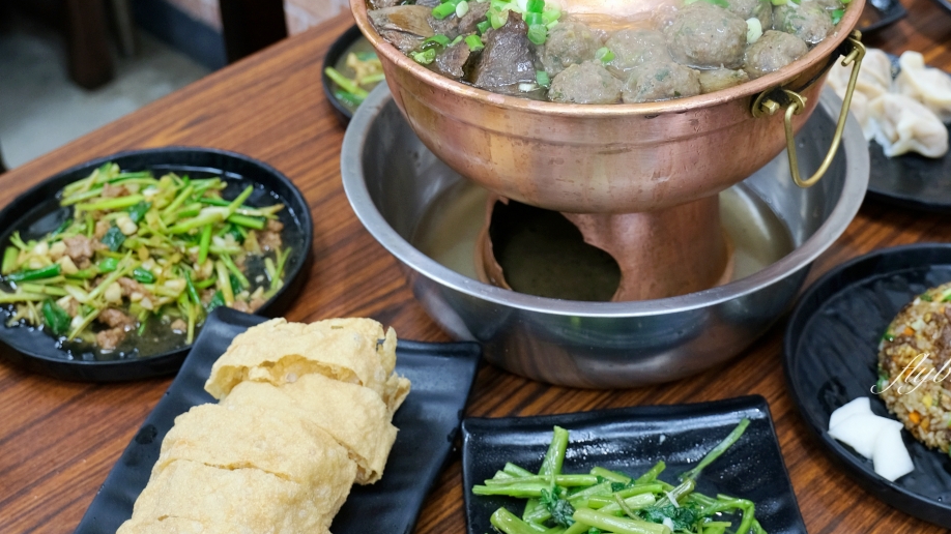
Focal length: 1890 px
- In this image, is the stainless steel basin under pot at <600, 324> narrower than 0.33m? Answer in JSON.
- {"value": true}
- Of the two, the black round plate at <335, 62> and the stainless steel basin under pot at <600, 324>, which one is farther back? Answer in JSON.
- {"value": "black round plate"}
- How far is the black round plate at <335, 62> from the stainless steel basin under pot at <600, 324>? In m, please. Answer in JSON.
- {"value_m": 0.40}
